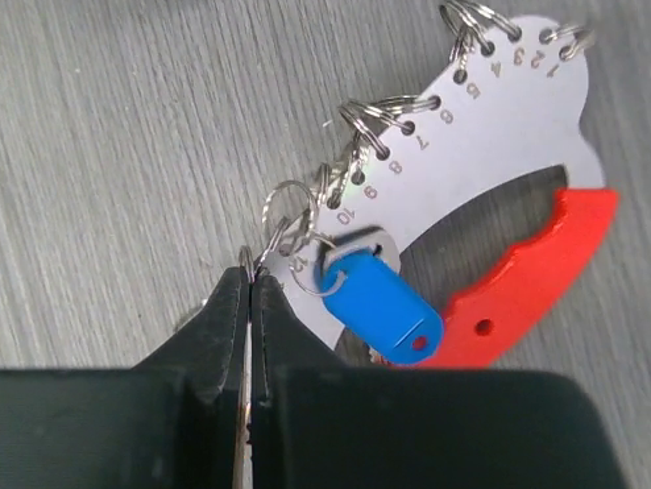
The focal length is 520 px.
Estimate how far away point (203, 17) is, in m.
0.19
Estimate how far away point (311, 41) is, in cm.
18.3
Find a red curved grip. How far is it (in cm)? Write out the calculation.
Location: (489, 315)
Edge pixels: (500, 261), (547, 309)
Apparent size = sqrt((547 - 500)^2 + (309 - 261)^2) = 67 px
Real size ≈ 2.3 cm
Depth = focal length * real size / apparent size = 520 * 2.3 / 67 = 17.9 cm
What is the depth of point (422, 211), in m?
0.15
